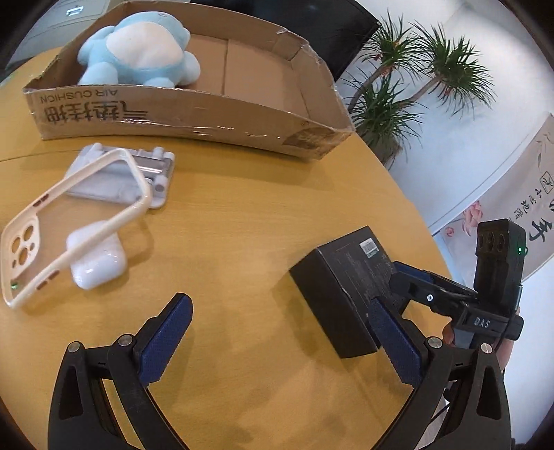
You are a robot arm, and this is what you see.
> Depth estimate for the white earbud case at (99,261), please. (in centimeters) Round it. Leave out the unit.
10
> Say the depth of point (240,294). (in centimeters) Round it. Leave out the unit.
16
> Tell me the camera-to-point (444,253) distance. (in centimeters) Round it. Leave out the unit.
139
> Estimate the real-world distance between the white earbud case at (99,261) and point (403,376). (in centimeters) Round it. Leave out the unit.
17
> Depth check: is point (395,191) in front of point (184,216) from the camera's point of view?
no
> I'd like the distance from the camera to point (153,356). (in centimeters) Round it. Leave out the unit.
6
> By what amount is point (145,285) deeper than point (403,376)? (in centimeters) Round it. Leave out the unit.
7
